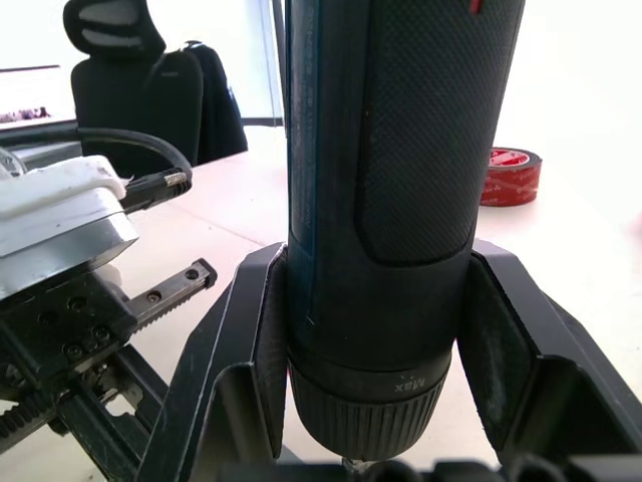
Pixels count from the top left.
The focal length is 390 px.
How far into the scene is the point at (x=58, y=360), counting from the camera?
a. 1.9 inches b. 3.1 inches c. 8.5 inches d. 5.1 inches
d
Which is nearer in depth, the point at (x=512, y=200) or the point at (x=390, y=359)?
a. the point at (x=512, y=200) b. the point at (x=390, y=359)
b
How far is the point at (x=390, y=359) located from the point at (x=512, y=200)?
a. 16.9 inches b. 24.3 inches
a
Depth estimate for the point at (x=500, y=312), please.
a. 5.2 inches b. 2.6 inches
b
